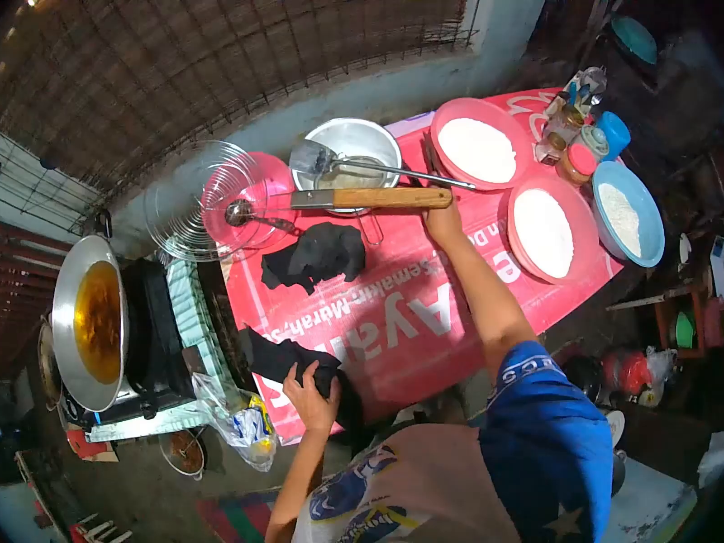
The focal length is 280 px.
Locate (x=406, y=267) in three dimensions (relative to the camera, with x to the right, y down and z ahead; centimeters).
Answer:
(9.1, -0.8, 56.4)

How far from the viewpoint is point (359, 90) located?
40.95 inches

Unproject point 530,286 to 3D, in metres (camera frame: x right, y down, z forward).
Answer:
(0.370, 0.032, 0.529)

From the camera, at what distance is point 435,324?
0.53 m

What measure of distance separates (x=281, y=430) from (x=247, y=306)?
0.28 m

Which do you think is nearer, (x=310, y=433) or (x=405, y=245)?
(x=310, y=433)

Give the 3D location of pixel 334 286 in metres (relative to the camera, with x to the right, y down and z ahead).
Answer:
(-0.055, 0.031, 0.568)

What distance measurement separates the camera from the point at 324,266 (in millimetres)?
557

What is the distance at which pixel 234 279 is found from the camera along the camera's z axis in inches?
22.98

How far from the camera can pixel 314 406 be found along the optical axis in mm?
453

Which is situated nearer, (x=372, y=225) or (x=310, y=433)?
(x=310, y=433)

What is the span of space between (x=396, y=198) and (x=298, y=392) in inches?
15.38

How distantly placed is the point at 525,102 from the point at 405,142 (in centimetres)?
45.3

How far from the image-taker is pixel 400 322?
0.54m

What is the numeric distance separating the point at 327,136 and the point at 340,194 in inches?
8.50

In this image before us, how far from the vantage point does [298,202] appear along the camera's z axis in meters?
0.49

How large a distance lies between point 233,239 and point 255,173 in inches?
6.79

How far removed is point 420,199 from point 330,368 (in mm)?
355

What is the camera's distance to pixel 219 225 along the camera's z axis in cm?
61.2

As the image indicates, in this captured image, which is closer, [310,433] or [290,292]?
[310,433]

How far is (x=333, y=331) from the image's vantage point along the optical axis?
55.0 centimetres
